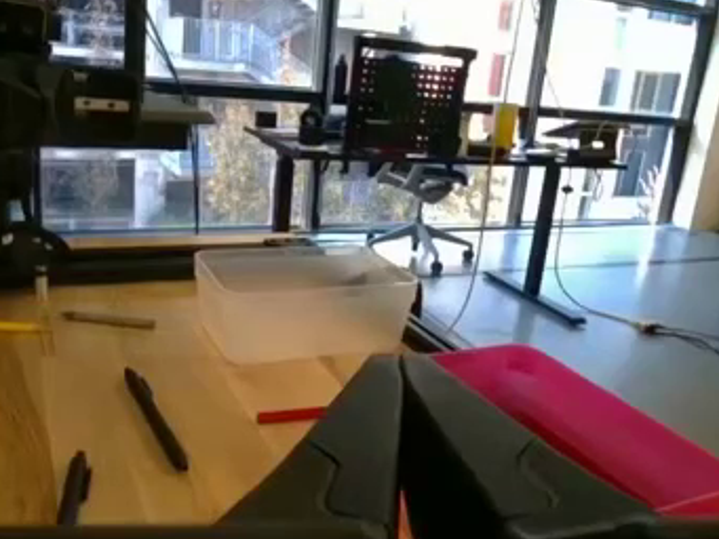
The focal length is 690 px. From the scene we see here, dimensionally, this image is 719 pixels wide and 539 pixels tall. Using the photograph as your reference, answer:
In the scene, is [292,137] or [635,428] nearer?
[635,428]

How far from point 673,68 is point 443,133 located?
9.313ft

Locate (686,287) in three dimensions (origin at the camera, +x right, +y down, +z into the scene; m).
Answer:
(1.847, 0.100, 3.908)

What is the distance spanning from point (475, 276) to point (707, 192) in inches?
84.49

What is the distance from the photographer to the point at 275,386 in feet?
1.772

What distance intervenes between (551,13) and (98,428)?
4209mm

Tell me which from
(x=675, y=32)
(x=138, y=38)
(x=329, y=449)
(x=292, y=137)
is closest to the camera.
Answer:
(x=329, y=449)

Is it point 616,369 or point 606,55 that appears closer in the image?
point 616,369

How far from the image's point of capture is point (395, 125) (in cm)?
251.6

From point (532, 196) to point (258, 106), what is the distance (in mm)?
1803

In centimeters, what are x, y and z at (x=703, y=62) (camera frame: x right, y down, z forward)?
(231.6, -140.3, 463.7)

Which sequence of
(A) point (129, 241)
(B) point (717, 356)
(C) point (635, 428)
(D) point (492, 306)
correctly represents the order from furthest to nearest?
(D) point (492, 306) → (B) point (717, 356) → (A) point (129, 241) → (C) point (635, 428)

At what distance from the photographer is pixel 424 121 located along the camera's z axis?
255.4 centimetres

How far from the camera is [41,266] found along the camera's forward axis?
0.685 meters

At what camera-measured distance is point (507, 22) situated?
157.20 inches

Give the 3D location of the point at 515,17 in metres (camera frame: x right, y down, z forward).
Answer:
(0.909, -1.473, 3.997)

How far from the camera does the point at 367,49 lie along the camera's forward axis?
240.8 cm

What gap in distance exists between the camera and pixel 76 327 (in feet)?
1.979

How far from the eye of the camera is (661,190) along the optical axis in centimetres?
488.3

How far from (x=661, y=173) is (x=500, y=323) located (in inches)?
97.34

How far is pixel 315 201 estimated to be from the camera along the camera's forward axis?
150.89 inches

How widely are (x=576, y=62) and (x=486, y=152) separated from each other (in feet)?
6.468

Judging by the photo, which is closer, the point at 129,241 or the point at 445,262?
the point at 129,241
